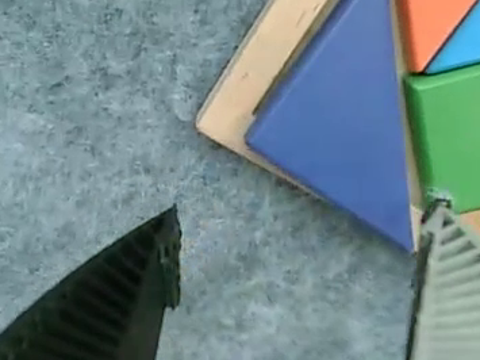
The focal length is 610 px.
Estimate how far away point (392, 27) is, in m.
0.133
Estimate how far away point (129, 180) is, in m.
0.153
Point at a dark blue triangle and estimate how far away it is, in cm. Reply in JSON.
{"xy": [329, 125], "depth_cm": 13.5}
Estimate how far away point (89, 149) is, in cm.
14.9
